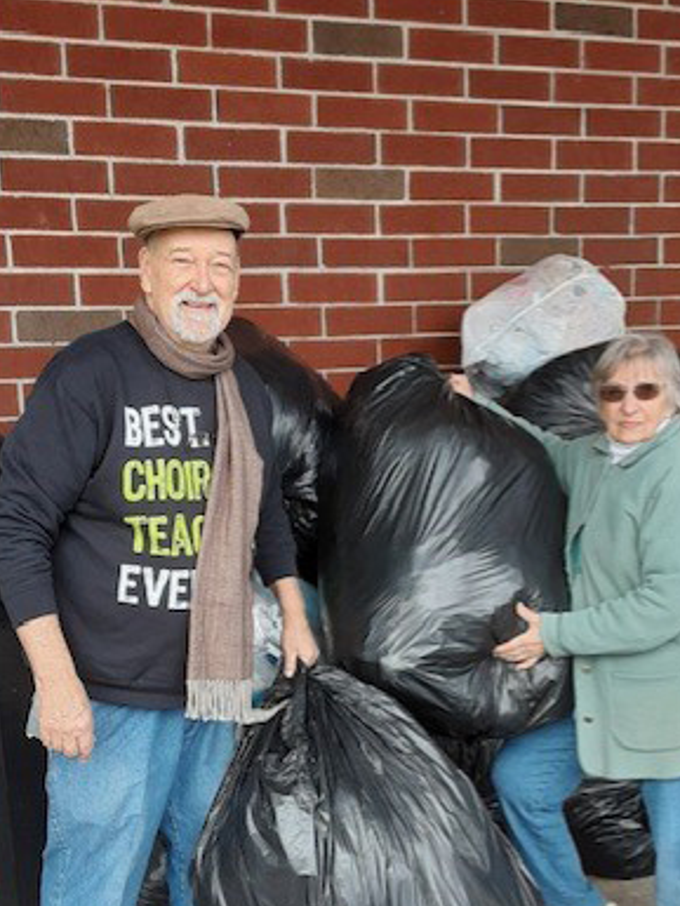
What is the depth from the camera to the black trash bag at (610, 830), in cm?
308.2
